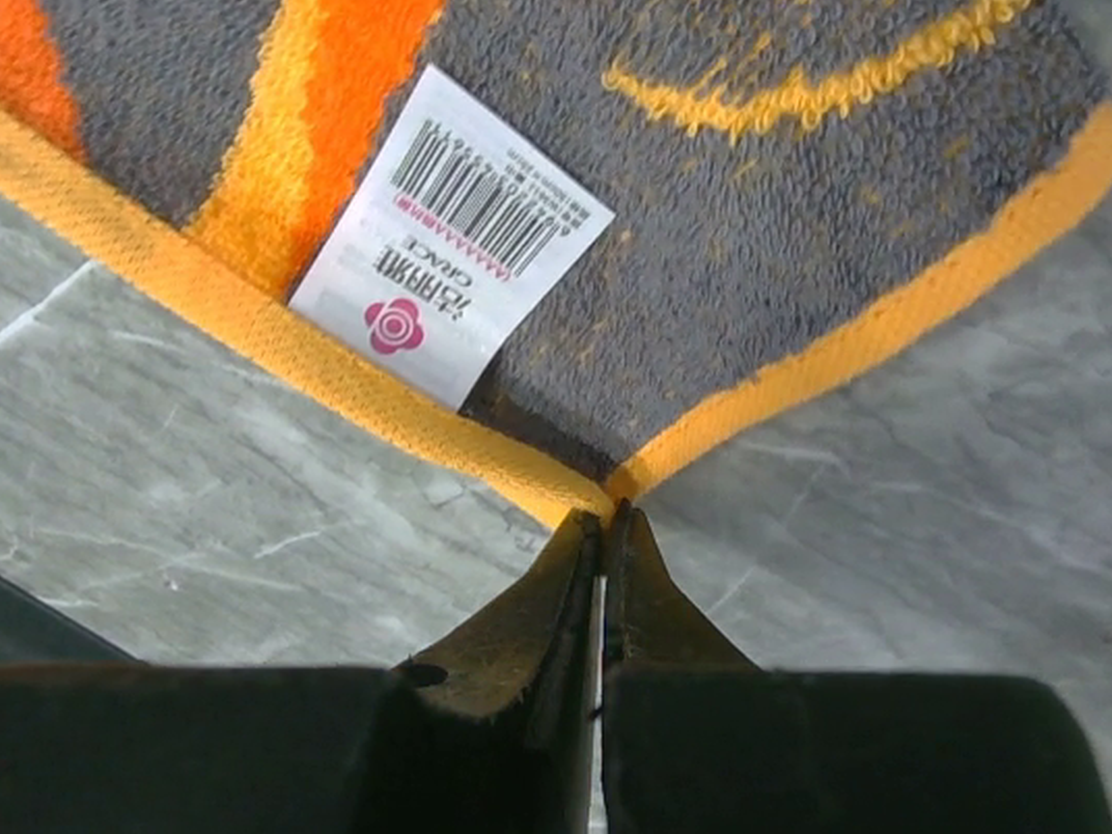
### Identify whichever of the white label and the towel lies farther from the camera.
The white label.

### Is the white label more than 76 millimetres wide, edge to edge?
Nope.

### What's the length of the vector from the white label at (461, 225) to the towel at (830, 127)? Write numbers in words.
Fifty-seven millimetres.

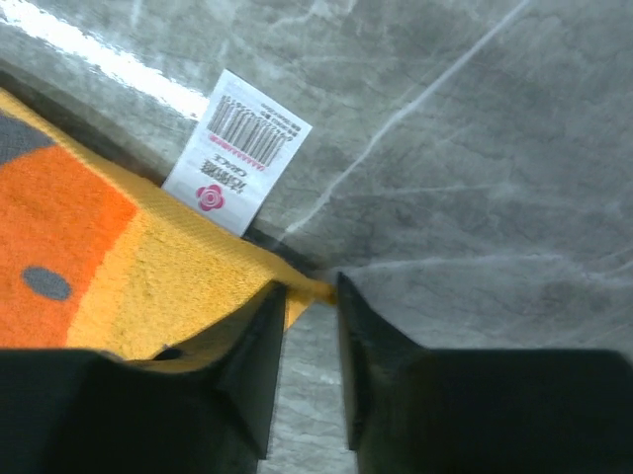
### Identify whichever of the towel and the white label lies farther from the camera.
The towel.

### What's the length of the vector from the white label at (244, 140) to the towel at (113, 267)? Write numbers in words.
Eighty millimetres.

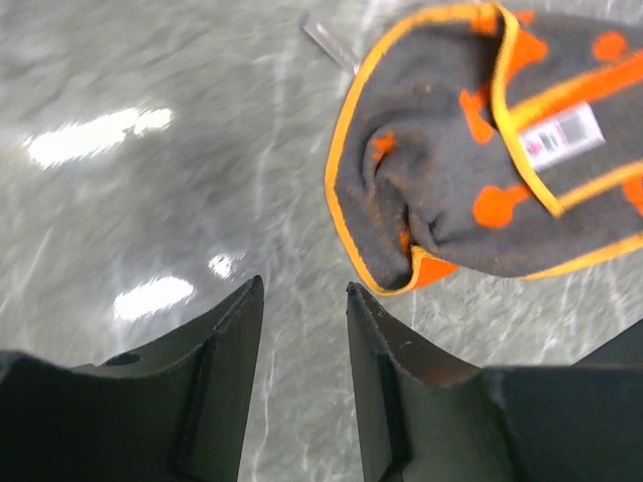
### What's the length of the vector from the white barcode label at (568, 135) to the towel at (485, 153)? Write numbers in words.
Fifty-eight millimetres.

